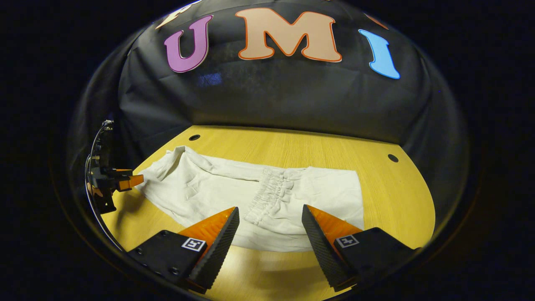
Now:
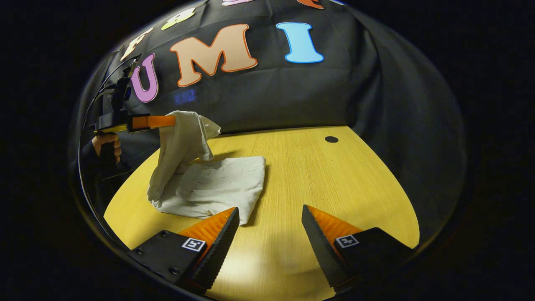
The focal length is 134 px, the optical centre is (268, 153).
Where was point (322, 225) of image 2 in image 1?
on the gripper
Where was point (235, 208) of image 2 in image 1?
on the gripper
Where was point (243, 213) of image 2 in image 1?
hidden
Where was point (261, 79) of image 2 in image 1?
[345, 78]
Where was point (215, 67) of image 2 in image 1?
[294, 47]
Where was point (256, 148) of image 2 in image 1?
[329, 155]
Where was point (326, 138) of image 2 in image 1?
[388, 155]
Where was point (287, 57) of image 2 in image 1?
[371, 64]
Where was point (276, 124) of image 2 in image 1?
[343, 130]
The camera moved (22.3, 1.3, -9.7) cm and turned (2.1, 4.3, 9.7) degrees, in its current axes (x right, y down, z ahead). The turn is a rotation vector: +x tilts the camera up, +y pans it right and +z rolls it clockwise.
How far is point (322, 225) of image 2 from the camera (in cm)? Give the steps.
In image 1: it moves with the camera, so can't triangulate
Depth ≈ 9.8 cm
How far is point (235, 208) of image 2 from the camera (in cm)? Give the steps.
In image 1: it moves with the camera, so can't triangulate
Depth ≈ 14.1 cm
